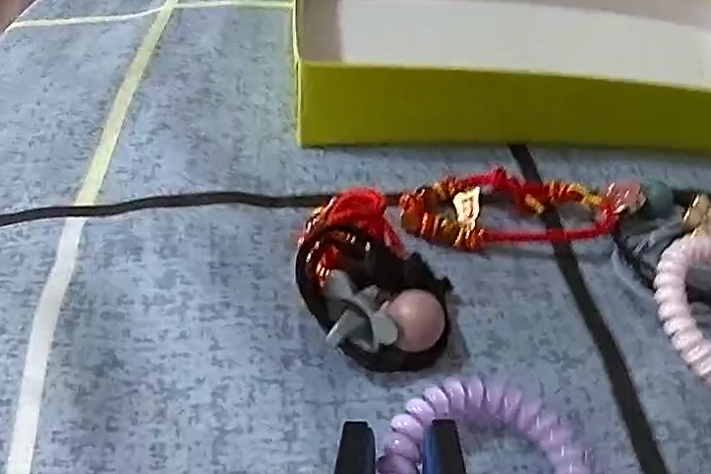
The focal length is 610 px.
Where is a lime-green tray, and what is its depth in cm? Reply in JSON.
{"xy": [417, 39], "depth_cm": 27.2}
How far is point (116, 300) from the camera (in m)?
0.158
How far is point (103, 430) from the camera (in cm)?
13.2
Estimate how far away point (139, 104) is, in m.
0.222
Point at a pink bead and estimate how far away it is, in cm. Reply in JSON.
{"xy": [417, 314], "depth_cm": 14.7}
